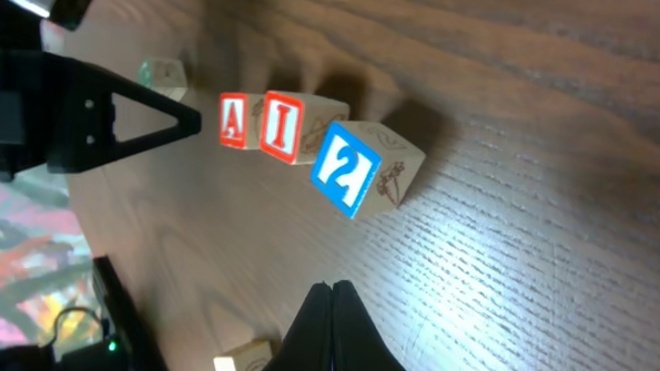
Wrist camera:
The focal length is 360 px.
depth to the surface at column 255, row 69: 23.1 cm.
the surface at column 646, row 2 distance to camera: 9.6 cm.
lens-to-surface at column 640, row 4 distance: 9.7 cm.
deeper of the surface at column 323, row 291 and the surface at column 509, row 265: The surface at column 509, row 265.
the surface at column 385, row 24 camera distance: 15.6 cm.
